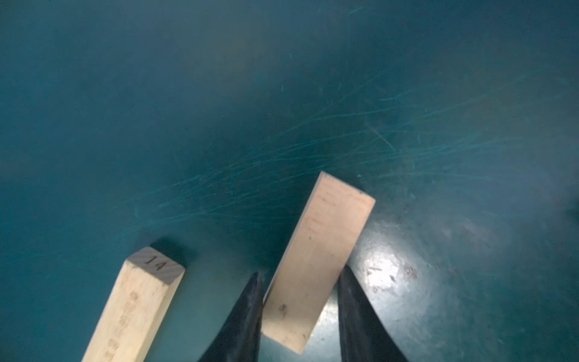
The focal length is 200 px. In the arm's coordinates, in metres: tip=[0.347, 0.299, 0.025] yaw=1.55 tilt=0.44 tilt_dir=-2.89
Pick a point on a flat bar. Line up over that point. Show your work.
Flat bar: pixel (320, 245)
Spot straight below the gripper: (288, 282)
Gap right in the image: about 0.015 m
Gap up in the image: about 0.018 m
Image right, in the arm's axes = (cos(yaw), sin(yaw)) = (cos(1.55), sin(1.55)) = (0.021, 1.000)
Image up, in the arm's axes = (-sin(yaw), cos(yaw)) = (-1.000, 0.021)
Move = gap right * image right + gap up * image up = 0.015 * (0.021, 1.000) + 0.018 * (-1.000, 0.021) = (-0.018, 0.015) m
Target = tip + move = (0.347, 0.299) + (-0.018, 0.015) = (0.329, 0.314) m
Length of the move = sqrt((-0.018)^2 + 0.015^2) = 0.023 m
Already lined up (within 0.02 m)? 0.023 >= 0.02, so no
